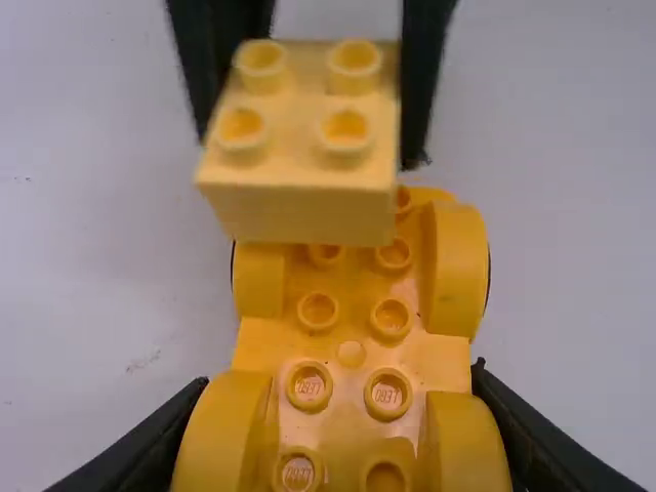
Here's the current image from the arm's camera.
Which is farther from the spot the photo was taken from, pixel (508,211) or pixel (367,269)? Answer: pixel (508,211)
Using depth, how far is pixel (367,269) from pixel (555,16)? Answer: 8 inches
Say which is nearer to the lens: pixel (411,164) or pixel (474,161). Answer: pixel (411,164)
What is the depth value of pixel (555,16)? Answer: 8 inches
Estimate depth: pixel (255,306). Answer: 3 inches
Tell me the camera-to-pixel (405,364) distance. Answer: 3 inches
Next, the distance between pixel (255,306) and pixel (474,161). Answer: 4 inches
